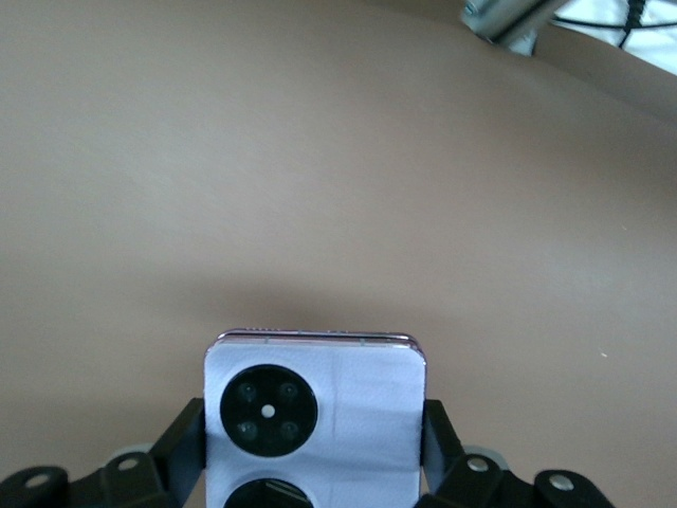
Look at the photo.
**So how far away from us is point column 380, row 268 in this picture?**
36.6 cm

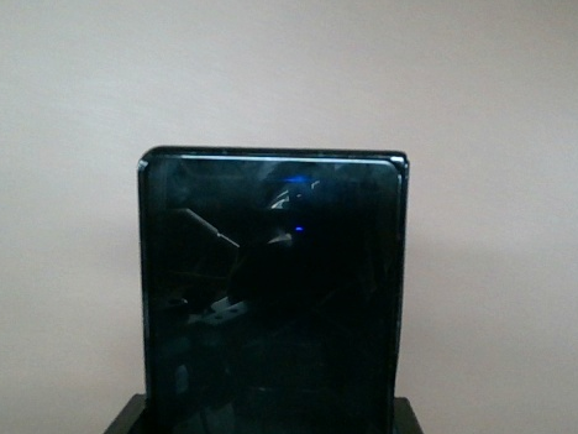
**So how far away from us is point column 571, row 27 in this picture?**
31.6 cm

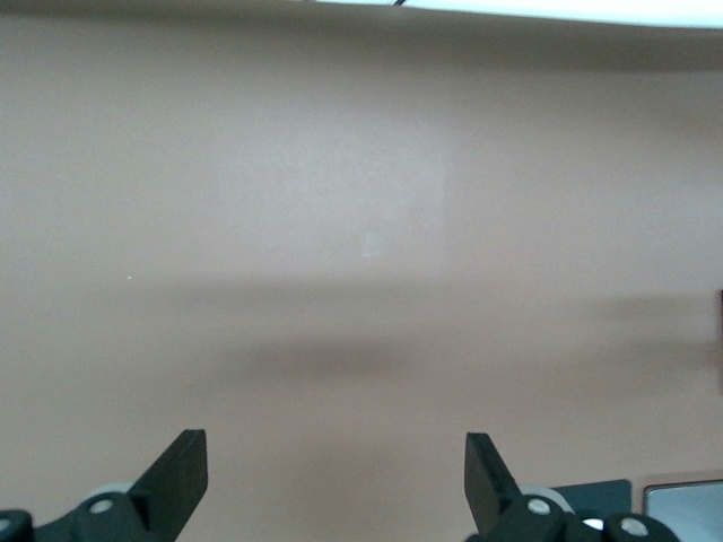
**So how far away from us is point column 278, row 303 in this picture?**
54.6 cm

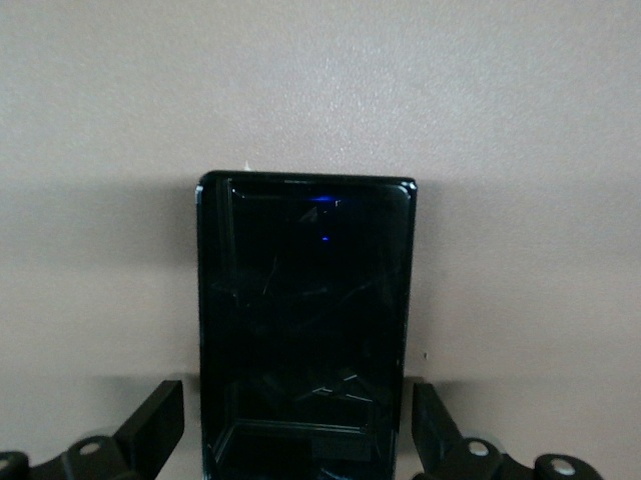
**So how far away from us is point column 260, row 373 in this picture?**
13.2 cm

